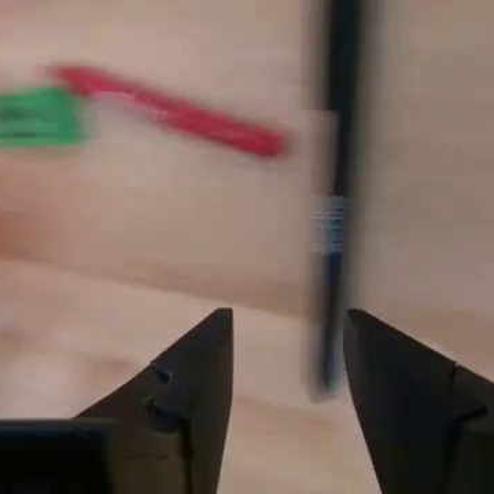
**Question:** If I want the jaws centered on the black pen @ 334,192 vertically in the wrist view, how far up or down do I go?
**Answer:** The black pen @ 334,192 is 2.5 cm up.

**Question:** In order to align with the black pen @ 334,192, should the arm translate left or right?
**Answer:** Right for the black pen @ 334,192.

**Question:** If I'm looking through this camera, how far away is the black pen @ 334,192?
**Answer:** The depth is 13.4 cm.

